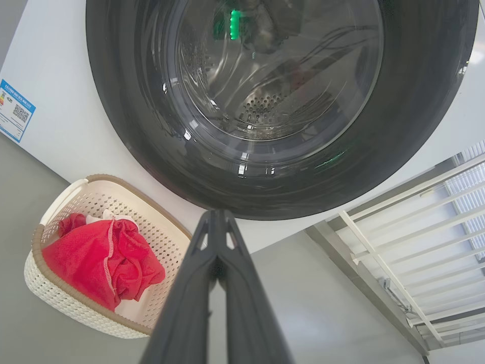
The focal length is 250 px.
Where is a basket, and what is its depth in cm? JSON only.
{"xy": [100, 192], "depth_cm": 50.0}
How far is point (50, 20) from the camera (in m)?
0.348
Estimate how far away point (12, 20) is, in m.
0.658
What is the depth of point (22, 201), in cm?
47.9
